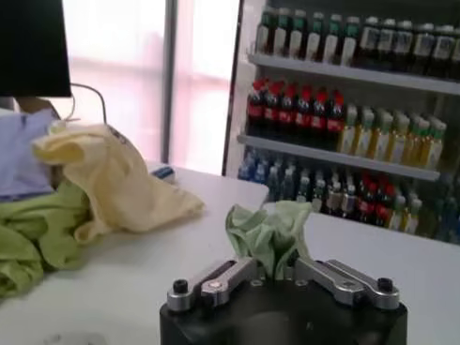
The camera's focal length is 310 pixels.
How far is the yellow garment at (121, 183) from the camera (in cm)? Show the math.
Real size: about 17.5 cm
Edges: (93, 124), (144, 232)
Size in the image = sqrt((144 - 93)^2 + (232 - 124)^2) = 119 px
Distance = focal length * real size / size in the image = 310 * 17.5 / 119 = 45.6 cm
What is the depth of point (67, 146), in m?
0.395
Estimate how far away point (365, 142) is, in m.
1.337
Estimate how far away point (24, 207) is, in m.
0.372
